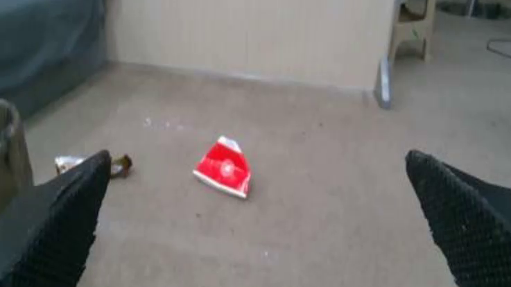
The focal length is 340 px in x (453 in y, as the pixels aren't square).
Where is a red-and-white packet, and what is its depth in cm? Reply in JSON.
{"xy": [224, 169], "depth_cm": 89.2}
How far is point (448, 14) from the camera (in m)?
2.756
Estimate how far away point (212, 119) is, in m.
1.171
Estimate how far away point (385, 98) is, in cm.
128.5
